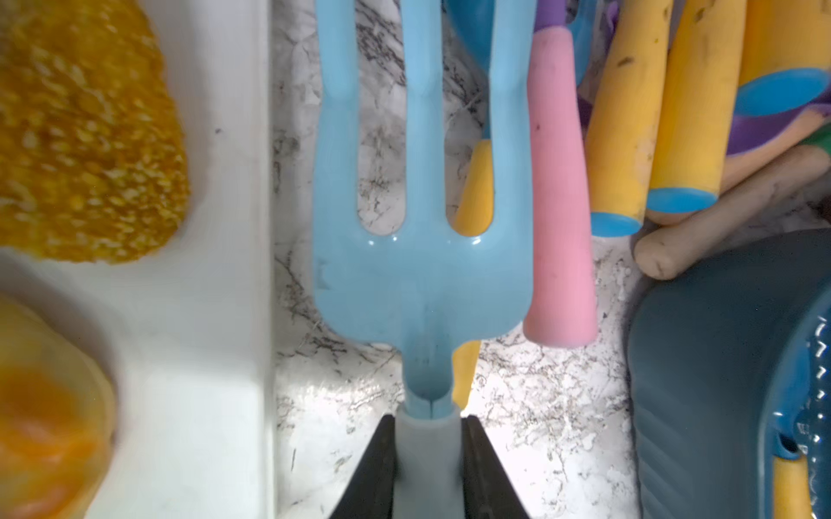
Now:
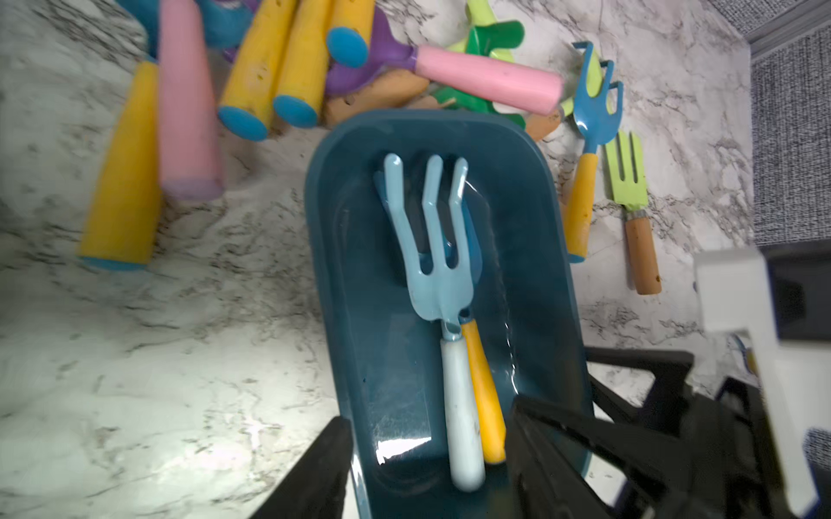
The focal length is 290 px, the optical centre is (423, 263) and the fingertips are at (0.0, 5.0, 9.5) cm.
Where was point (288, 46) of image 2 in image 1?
[682, 93]
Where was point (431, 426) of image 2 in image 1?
out of view
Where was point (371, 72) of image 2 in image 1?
[781, 124]
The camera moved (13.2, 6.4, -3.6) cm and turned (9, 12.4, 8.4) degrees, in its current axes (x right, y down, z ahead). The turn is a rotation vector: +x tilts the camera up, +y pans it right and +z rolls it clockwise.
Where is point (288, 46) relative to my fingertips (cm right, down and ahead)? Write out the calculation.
Match in image 1: (682, 93)
Lens distortion: small
Without the rotation = (682, 93) rotated by (-9, -12.4, -8.4) degrees = (555, 143)
Disparity in x = 555 − 288 = 267 px
Pixels from centre = 555 − 423 = 132 px
Depth = (focal length × move right − pixels from centre × move ahead) ÷ disparity = (290 × 13.2 − 132 × (-3.6)) ÷ 267 = (3828 − (-475.2)) ÷ 267 = 4303.2 ÷ 267 = 16.1 cm
Right of the camera ≈ -7.5 cm
Down from the camera ≈ -11.3 cm
Offset = (right, down, depth) − fingertips = (-7.5, -11.3, 16.1) − (0.0, 5.0, 9.5) = (-7.5, -16.3, 6.6) cm
If I closed now, would that point be between the fingertips? no
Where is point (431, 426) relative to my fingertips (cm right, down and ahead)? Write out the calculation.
Match in image 1: out of view, so can't triangulate
Depth ≈ 20.8 cm
Right of the camera ≈ 0.6 cm
Down from the camera ≈ 10.9 cm
Offset = (right, down, depth) − fingertips = (0.6, 10.9, 20.8) − (0.0, 5.0, 9.5) = (0.6, 5.9, 11.3) cm
If I closed now, would that point be between the fingertips? no
